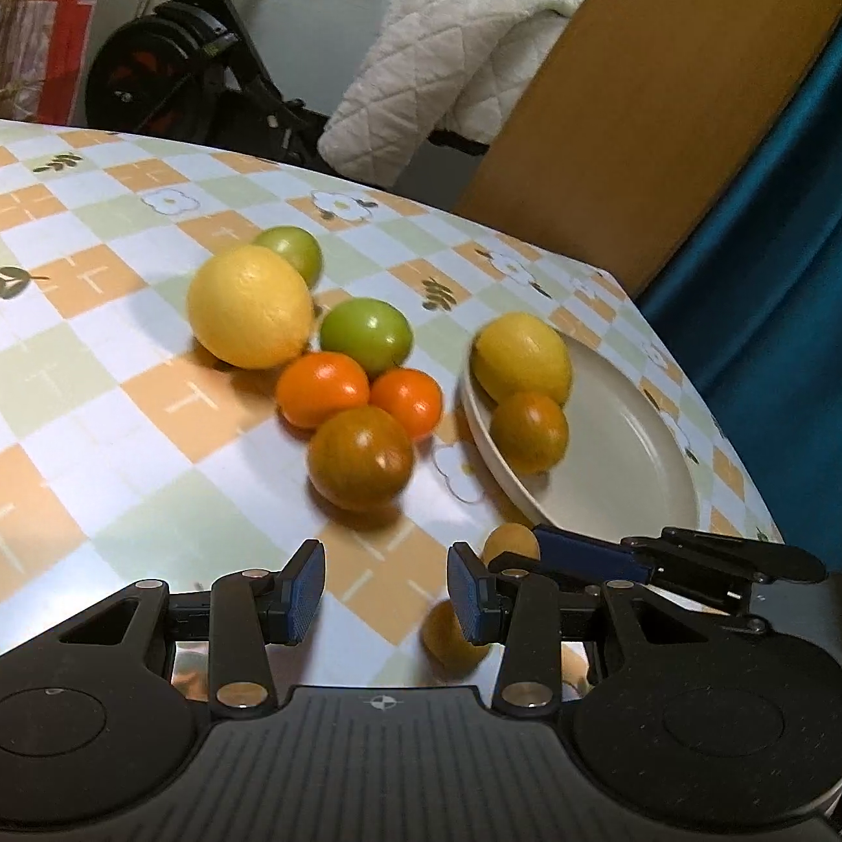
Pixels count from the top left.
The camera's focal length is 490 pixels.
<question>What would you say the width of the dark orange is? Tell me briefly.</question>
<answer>That'd be about 4.1 cm.</answer>
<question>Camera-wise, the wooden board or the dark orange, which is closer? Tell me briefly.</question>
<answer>Pretty sure it's the dark orange.</answer>
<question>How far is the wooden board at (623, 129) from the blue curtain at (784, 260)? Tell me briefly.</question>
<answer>Estimated: 28.8 cm.</answer>
